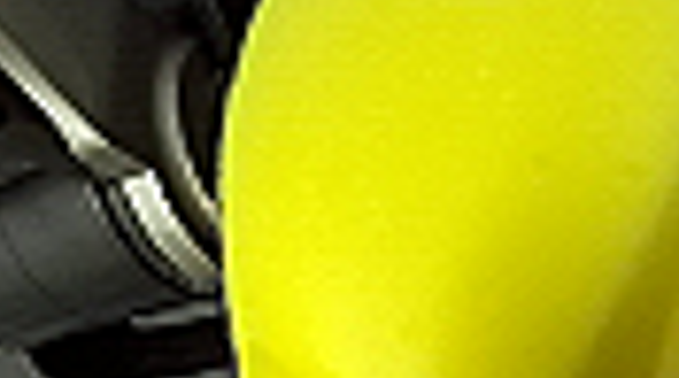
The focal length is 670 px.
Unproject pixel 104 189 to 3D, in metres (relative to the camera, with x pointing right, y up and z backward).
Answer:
(-0.093, 0.000, -0.270)

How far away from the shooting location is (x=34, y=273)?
29.9 cm

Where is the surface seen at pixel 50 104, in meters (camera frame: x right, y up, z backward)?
(-0.101, 0.030, -0.238)

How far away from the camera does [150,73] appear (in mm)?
274

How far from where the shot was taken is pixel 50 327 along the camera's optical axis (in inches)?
12.92

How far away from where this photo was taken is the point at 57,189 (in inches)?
10.96

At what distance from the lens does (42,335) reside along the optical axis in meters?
0.338

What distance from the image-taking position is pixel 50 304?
1.024ft

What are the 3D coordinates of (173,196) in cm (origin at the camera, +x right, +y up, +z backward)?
(-6.5, -0.3, -26.8)

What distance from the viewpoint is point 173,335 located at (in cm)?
40.5

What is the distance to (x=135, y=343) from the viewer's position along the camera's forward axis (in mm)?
414

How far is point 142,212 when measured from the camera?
0.270 m
